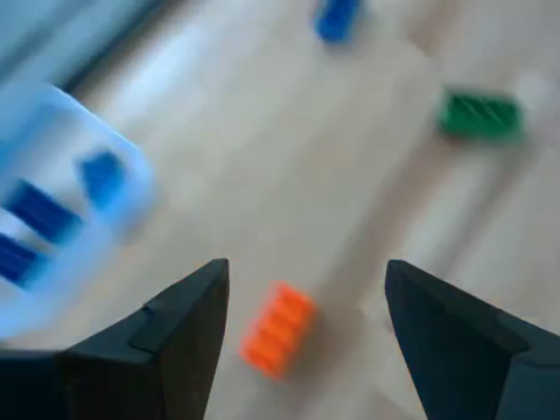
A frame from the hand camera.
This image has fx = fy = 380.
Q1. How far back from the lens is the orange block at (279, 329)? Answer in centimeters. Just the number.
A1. 29.4

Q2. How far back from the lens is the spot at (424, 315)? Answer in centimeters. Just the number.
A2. 8.4

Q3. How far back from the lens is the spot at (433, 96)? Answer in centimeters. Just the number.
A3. 36.6

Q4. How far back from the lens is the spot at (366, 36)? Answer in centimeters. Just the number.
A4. 39.8

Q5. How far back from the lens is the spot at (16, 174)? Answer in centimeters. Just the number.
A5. 37.0

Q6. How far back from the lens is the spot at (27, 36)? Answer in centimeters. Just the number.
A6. 47.5

